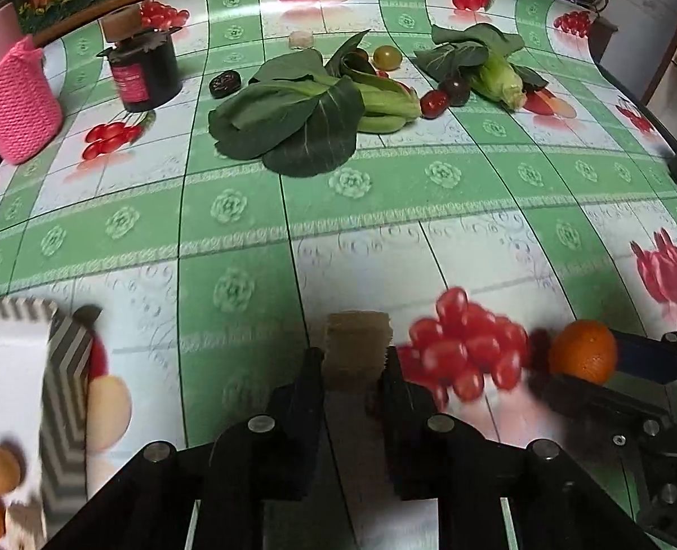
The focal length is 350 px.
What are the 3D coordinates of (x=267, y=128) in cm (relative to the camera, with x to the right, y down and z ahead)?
(-4.3, -8.7, 19.1)

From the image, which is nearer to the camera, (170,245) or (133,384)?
(133,384)

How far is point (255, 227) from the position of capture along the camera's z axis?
17.4 cm

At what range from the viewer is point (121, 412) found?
0.124 m

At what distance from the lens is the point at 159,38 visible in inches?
7.92

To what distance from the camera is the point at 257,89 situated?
0.192 metres

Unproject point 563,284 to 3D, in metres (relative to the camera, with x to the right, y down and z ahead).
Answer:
(0.124, 0.006, 0.163)

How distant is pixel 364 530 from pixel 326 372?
2.69 inches

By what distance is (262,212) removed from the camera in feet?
0.588

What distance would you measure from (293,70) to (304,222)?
4.42 inches

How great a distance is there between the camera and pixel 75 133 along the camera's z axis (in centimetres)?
22.5

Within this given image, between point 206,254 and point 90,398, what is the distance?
0.094 meters

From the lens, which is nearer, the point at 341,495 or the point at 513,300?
the point at 341,495

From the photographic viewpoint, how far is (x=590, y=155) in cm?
22.9

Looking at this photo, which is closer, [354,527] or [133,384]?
[354,527]

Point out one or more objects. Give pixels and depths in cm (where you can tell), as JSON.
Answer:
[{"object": "red fruit", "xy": [434, 103], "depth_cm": 21.9}, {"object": "pink knitted jar", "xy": [10, 95]}, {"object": "dark plum", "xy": [457, 88], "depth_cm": 22.9}, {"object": "dark jar", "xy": [143, 72], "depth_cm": 20.5}, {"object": "green fruit", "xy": [387, 57], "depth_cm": 25.5}]

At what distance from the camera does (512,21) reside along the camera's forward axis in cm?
32.9

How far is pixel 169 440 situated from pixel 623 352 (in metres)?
0.199
